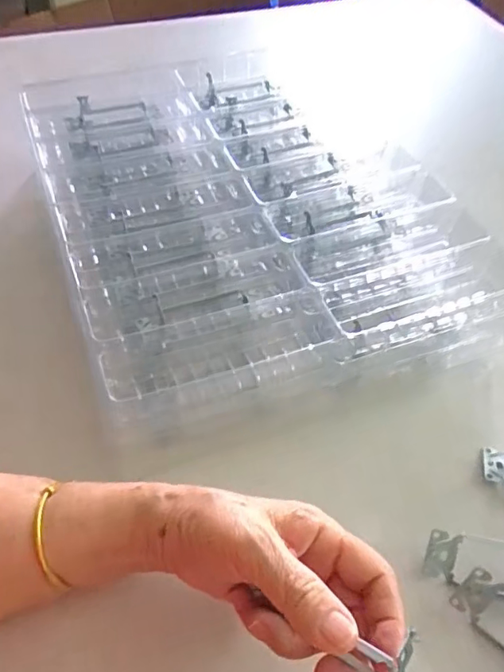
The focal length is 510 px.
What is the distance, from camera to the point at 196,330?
38.6 cm

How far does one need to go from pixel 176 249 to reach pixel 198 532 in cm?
26.0

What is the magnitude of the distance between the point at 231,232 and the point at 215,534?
0.283m

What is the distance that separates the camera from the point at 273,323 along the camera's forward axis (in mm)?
403

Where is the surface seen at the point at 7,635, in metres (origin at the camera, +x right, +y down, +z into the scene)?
(-0.155, 0.190, 0.300)

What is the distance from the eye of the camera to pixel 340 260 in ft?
1.514

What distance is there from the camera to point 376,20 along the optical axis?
911 millimetres

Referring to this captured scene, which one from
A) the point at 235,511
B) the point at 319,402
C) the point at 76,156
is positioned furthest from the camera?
the point at 76,156

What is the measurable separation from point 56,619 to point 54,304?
30.3 cm

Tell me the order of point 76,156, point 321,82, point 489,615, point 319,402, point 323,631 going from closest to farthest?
point 323,631, point 489,615, point 319,402, point 76,156, point 321,82

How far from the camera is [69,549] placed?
29.2 centimetres

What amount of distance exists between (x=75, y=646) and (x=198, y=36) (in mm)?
914

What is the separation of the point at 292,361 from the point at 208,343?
6.5cm

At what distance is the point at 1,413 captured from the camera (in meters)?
0.515

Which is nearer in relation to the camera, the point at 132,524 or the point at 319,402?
the point at 132,524

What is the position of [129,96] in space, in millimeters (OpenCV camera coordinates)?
(-135, -259, 572)

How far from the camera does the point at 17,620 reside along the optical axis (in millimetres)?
304

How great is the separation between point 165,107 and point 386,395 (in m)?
0.398

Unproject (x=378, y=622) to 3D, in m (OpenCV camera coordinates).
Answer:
(0.065, 0.148, 0.258)

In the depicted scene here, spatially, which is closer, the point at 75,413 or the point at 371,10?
the point at 75,413

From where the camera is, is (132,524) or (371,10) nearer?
(132,524)

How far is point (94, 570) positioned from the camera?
29.5 centimetres

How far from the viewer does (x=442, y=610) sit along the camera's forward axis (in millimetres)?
338
